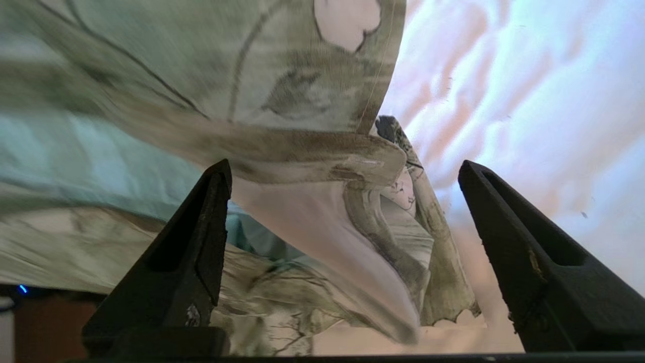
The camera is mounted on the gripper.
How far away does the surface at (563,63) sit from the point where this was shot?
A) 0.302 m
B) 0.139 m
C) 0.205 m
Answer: C)
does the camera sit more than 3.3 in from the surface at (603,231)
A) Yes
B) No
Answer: A)
